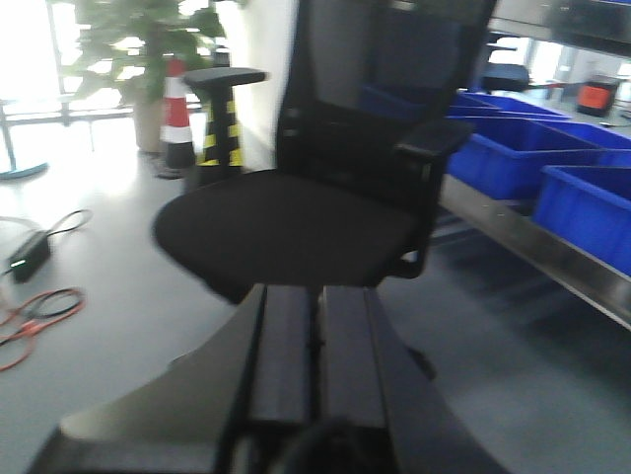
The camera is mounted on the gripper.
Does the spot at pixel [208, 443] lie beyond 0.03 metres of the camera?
yep

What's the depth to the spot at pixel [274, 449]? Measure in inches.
~3.0 inches

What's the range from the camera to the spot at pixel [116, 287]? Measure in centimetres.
~149.9 centimetres

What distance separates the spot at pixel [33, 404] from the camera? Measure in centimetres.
~110.6 centimetres

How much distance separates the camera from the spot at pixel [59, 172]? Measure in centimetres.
~222.0 centimetres

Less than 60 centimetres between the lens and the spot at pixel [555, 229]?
nope

